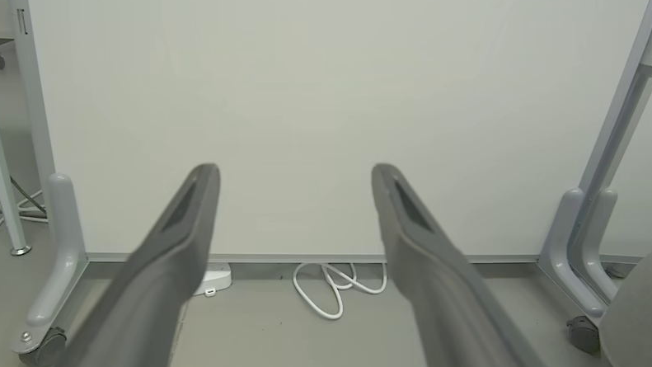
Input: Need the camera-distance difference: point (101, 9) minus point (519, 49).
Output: Approx. -10.7 cm
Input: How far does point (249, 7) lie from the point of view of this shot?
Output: Approx. 57.3 cm
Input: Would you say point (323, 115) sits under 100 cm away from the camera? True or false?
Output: True
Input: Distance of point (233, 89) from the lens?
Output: Approx. 63.0 cm
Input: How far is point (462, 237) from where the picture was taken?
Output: Approx. 83.7 cm
